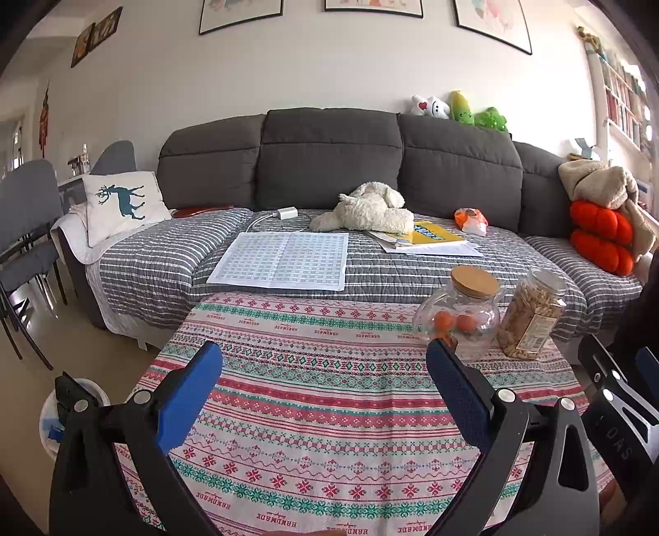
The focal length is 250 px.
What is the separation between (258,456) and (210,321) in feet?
0.925

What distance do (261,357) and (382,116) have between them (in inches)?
40.46

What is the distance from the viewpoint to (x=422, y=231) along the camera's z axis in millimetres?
704

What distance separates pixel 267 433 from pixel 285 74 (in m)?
1.354

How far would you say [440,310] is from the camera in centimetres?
35.7

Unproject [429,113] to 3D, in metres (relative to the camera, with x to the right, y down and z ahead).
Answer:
(0.475, -0.725, 0.914)

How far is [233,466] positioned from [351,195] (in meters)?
0.805

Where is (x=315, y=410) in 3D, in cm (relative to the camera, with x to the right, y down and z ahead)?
(-1.2, 17.8, 29.4)

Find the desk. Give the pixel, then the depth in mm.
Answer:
(313,396), 314 mm

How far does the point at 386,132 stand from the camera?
89.6 centimetres

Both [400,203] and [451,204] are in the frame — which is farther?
[451,204]

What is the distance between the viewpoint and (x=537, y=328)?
0.305 meters

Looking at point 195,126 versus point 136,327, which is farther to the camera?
point 195,126

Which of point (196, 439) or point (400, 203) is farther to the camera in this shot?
point (400, 203)

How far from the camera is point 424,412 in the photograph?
0.911ft

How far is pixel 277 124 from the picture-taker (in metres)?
0.956

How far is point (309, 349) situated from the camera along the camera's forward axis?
0.395 metres

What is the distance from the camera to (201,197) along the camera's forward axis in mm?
970

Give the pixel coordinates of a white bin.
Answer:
(52, 417)
